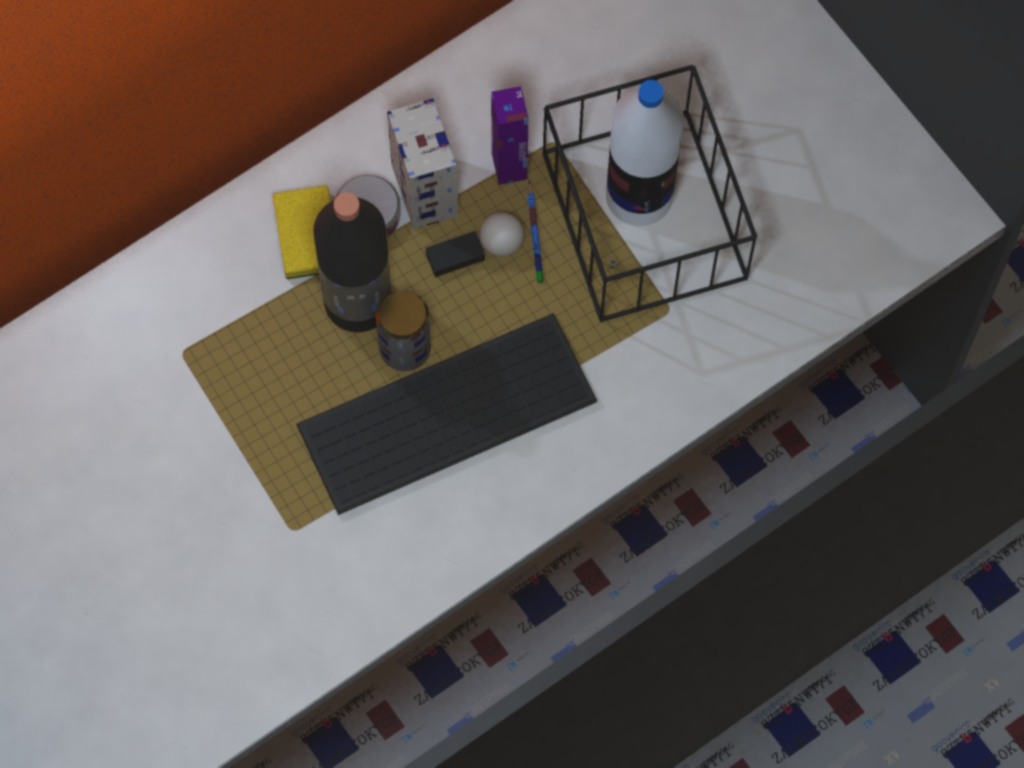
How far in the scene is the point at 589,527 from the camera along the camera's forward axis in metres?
4.44

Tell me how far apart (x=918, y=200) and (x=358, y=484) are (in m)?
0.82

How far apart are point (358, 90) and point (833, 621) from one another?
41.16 inches

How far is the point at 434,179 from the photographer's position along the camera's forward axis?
3.68 meters

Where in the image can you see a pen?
(535,235)

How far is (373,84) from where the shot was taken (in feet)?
14.29

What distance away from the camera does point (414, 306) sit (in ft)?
11.94

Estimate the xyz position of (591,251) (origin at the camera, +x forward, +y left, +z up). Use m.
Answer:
(3.665, -0.099, 0.165)

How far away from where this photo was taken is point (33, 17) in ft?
11.69

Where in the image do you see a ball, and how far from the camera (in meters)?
[501,234], 3.746 meters

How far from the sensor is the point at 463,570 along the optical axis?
3.65 m

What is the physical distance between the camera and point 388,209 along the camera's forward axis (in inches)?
148.74

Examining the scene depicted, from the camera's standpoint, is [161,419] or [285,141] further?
[285,141]

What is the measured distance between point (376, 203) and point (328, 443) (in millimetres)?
324

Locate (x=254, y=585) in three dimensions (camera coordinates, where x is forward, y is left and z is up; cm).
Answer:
(364.3, 31.9, -25.0)

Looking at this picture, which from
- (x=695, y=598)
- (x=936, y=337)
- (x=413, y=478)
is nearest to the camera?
(x=695, y=598)

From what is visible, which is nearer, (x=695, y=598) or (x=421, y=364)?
(x=695, y=598)

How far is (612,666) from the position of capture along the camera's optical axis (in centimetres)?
339.8

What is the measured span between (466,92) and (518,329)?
347mm
